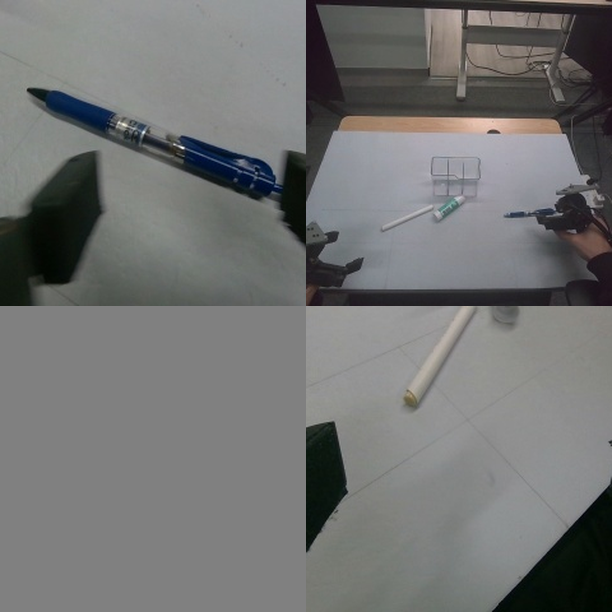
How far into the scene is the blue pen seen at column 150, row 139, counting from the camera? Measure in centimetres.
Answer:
14.2
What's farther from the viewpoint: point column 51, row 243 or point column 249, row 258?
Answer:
point column 249, row 258
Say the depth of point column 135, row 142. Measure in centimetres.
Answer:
14.5
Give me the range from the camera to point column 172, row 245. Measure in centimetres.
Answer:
13.2
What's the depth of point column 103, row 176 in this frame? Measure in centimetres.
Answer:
14.7
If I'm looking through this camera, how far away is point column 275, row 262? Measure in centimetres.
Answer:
12.5
